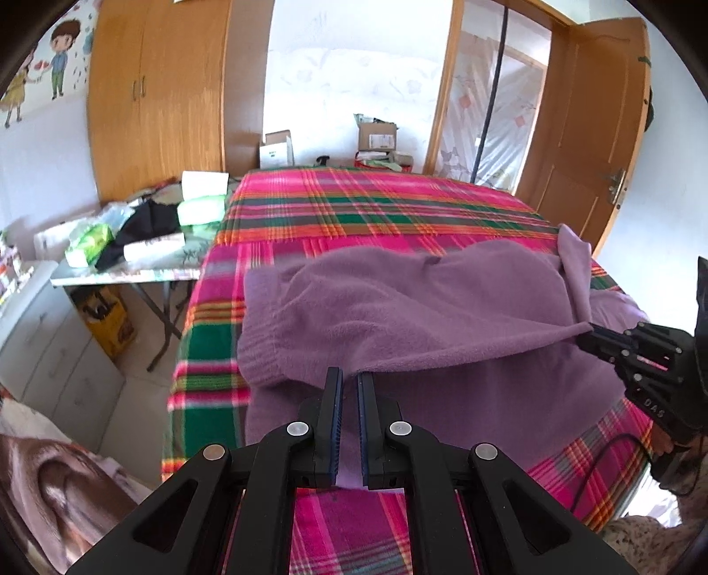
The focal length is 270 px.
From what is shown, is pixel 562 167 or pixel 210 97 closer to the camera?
pixel 210 97

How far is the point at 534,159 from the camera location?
4.660ft

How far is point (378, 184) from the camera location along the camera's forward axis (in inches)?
20.78

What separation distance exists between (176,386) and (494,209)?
0.652 m

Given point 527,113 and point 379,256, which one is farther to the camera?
point 527,113

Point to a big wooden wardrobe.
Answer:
(155, 98)

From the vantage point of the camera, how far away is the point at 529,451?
0.145 m

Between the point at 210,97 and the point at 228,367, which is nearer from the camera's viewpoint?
the point at 228,367

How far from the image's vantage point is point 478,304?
0.229 metres

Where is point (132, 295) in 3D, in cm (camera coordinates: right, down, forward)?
(-118.8, -4.4, 112.0)

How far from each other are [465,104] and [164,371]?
2236 millimetres

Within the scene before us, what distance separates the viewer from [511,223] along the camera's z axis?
48.9 centimetres

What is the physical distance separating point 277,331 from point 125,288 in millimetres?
1605

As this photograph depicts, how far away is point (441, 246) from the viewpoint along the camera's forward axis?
358mm

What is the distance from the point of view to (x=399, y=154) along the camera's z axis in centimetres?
121.0

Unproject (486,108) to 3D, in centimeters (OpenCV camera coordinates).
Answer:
(91.9, -134.0, 133.9)

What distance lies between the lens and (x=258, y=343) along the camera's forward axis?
0.147 meters

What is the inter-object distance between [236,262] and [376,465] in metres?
0.267

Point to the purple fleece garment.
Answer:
[420, 309]

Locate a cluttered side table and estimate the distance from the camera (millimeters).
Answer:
(123, 261), 450 millimeters

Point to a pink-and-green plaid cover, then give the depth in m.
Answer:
(376, 208), 0.426 m
